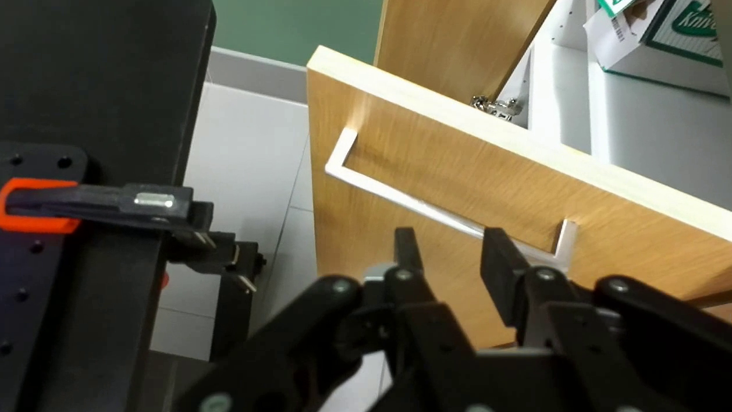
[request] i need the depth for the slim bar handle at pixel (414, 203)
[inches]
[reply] about 11.9 in
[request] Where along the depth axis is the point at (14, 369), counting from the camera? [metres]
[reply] about 0.208 m
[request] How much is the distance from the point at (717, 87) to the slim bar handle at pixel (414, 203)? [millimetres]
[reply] about 526 mm
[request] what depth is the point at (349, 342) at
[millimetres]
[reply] about 119 mm
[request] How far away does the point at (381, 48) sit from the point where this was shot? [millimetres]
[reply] about 876 mm
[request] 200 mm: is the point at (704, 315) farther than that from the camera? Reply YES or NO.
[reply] NO
